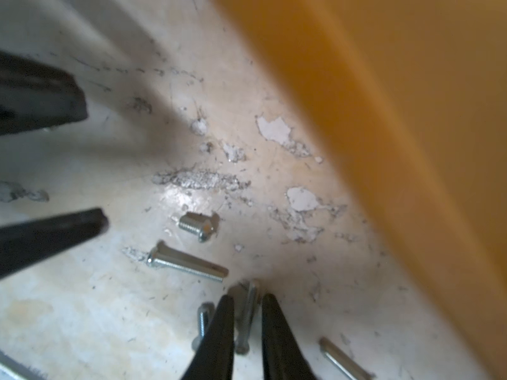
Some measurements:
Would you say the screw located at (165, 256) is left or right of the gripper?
left
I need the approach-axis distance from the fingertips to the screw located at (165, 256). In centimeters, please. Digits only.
0.6
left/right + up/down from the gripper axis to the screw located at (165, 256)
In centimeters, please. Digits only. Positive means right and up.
-3.0, 2.3
